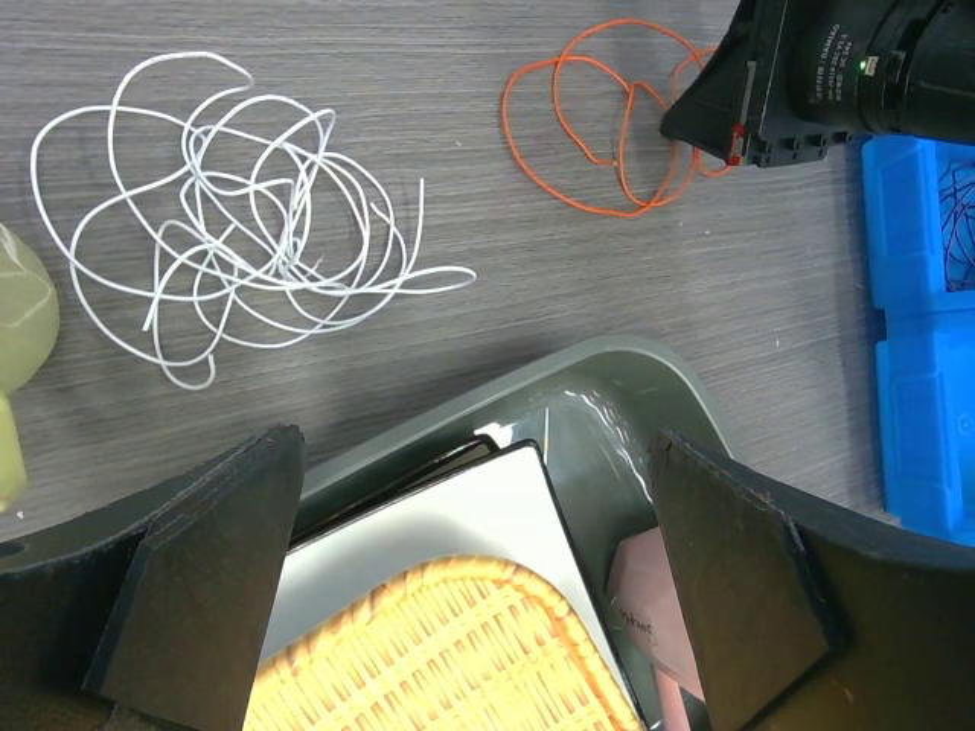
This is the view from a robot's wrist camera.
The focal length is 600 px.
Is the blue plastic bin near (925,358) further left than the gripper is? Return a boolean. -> false
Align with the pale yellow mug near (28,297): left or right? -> left
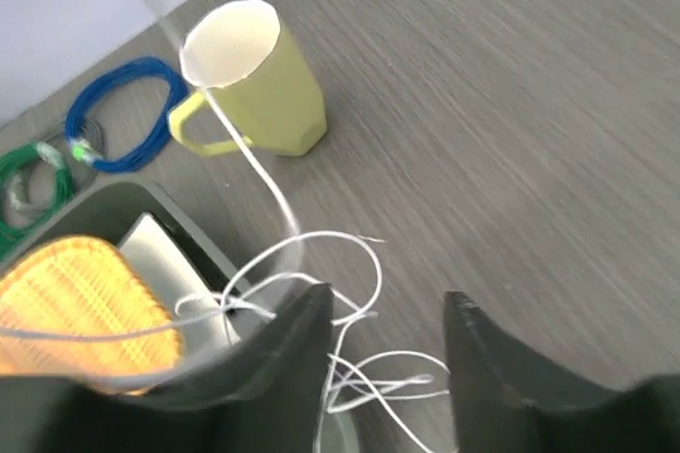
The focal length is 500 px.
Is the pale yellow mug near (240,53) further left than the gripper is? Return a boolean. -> true
